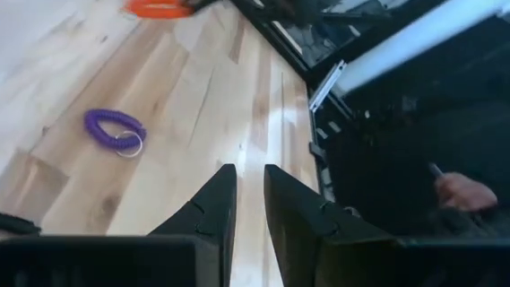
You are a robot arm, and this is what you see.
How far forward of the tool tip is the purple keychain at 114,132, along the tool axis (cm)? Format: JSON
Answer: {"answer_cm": 16.0}
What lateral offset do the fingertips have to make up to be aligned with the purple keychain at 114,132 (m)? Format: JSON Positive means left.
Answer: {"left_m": 0.116}
